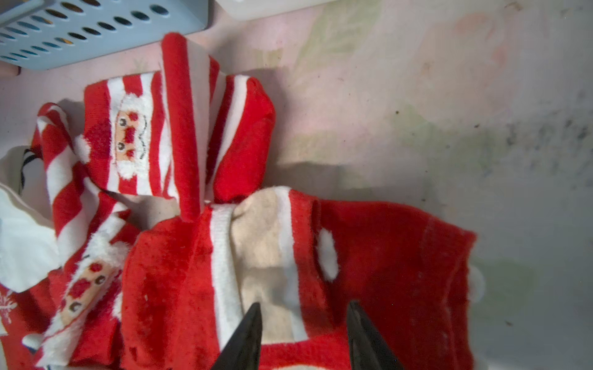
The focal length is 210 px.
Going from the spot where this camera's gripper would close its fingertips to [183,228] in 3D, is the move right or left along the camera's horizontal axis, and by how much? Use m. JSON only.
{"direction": "left", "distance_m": 0.063}

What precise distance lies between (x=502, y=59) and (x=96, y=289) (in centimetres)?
24.3

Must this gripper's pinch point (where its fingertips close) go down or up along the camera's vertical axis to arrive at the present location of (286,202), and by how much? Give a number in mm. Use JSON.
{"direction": "up", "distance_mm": 46}

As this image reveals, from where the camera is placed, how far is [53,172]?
0.474ft

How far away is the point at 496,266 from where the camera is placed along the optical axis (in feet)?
0.30

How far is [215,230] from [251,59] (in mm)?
97

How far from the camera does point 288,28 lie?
12.0 centimetres

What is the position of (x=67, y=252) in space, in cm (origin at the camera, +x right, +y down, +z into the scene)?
(-15.7, 3.8, 14.1)

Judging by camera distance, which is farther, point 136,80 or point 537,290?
point 136,80

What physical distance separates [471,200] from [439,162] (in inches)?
0.82

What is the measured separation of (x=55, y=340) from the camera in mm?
119

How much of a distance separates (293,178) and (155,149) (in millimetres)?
93

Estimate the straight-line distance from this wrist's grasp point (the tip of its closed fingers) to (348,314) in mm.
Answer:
21

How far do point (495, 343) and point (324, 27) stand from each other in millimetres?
167

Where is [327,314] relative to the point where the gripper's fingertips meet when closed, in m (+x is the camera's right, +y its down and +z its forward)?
(0.013, 0.004, 0.004)

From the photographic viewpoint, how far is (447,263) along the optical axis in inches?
3.05

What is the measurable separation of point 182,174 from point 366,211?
9.0 centimetres

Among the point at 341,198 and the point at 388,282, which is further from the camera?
the point at 341,198

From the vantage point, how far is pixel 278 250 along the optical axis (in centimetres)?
10.0

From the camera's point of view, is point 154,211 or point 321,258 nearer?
point 321,258

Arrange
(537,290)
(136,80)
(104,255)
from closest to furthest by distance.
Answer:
1. (537,290)
2. (104,255)
3. (136,80)

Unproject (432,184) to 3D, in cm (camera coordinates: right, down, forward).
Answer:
(6.4, -0.3, 10.0)

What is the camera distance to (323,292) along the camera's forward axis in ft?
0.32

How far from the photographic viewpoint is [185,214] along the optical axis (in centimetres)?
10.5

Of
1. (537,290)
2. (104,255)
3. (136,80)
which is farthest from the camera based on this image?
(136,80)

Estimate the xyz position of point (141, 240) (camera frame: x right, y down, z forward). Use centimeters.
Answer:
(-8.5, 2.4, 11.2)

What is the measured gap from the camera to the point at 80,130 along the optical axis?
17.5 centimetres
